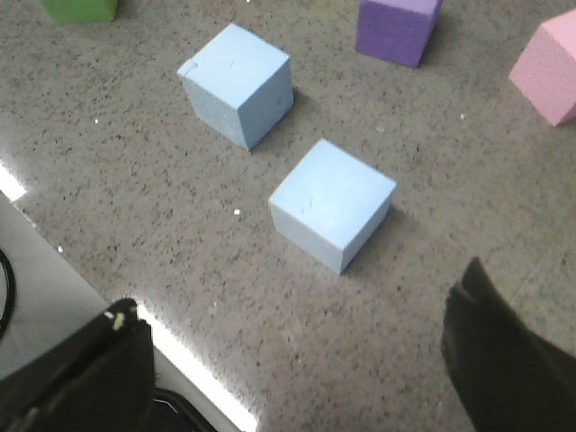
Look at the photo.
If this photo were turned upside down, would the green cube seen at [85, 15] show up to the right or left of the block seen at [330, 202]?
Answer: Right.
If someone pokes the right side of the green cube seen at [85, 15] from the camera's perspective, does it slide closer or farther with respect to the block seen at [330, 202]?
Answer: Farther.
